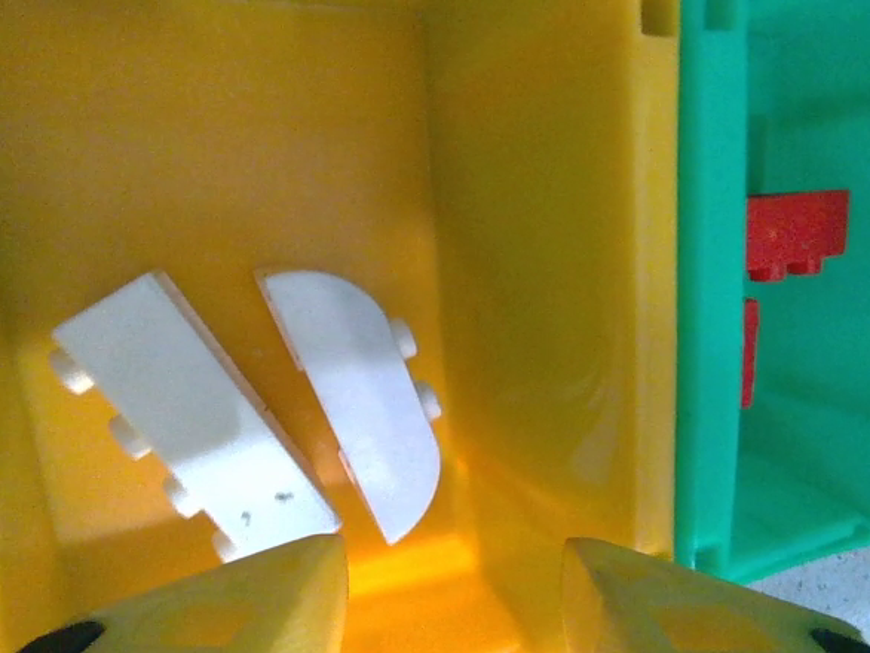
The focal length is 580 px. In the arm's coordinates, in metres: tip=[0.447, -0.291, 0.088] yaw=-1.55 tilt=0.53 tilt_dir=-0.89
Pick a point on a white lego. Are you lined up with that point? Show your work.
White lego: pixel (342, 340)
Spot straight below the gripper: (387, 491)
Gap right in the picture ~ -0.009 m
Gap up in the picture ~ 0.033 m
Picture right, in the arm's axes = (cos(yaw), sin(yaw)) = (cos(-1.55), sin(-1.55)) = (0.021, -1.000)
Picture up, in the arm's axes = (-sin(yaw), cos(yaw)) = (1.000, 0.021)
Move = gap right * picture right + gap up * picture up = -0.009 * (0.021, -1.000) + 0.033 * (1.000, 0.021) = (0.033, 0.010) m
New position = tip + move = (0.447, -0.291) + (0.033, 0.010) = (0.480, -0.281) m
Length of the move = sqrt(0.033**2 + 0.010**2) = 0.034 m
Lined up (within 0.02 m)? 0.034 >= 0.02, so no
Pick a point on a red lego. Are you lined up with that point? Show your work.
Red lego: pixel (793, 229)
Spot straight below the gripper: (387, 491)
Gap right in the picture ~ 0.116 m
Gap up in the picture ~ 0.058 m
Picture right, in the arm's axes = (cos(yaw), sin(yaw)) = (cos(-1.55), sin(-1.55)) = (0.021, -1.000)
Picture up, in the arm's axes = (-sin(yaw), cos(yaw)) = (1.000, 0.021)
Move = gap right * picture right + gap up * picture up = 0.116 * (0.021, -1.000) + 0.058 * (1.000, 0.021) = (0.060, -0.115) m
New position = tip + move = (0.447, -0.291) + (0.060, -0.115) = (0.507, -0.406) m
Length of the move = sqrt(0.060**2 + (-0.115)**2) = 0.130 m
Lined up (within 0.02 m)? 0.130 >= 0.02, so no
